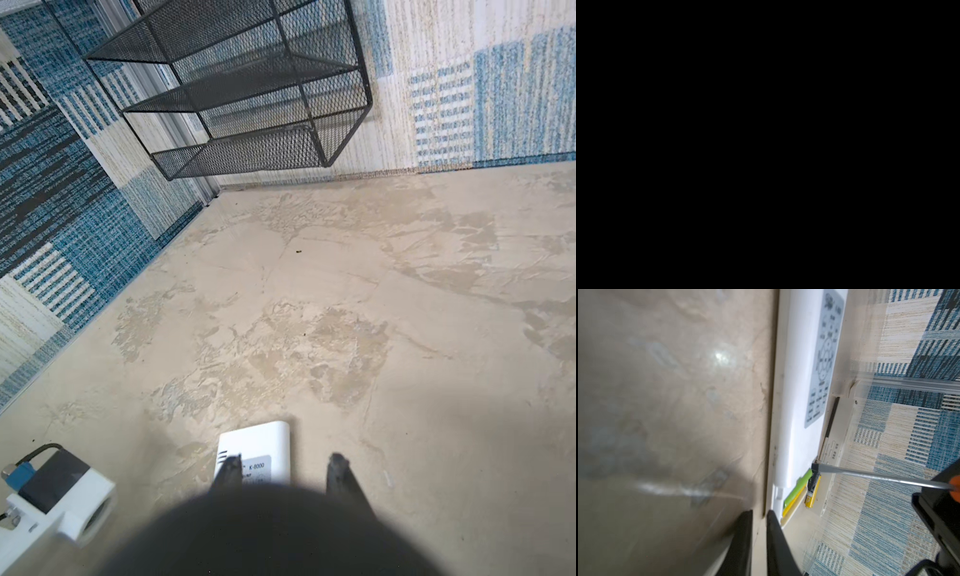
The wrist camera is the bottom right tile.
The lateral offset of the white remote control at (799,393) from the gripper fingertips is 2 cm to the right.
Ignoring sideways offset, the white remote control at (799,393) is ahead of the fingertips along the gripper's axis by 1 cm.
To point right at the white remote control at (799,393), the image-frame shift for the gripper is up.
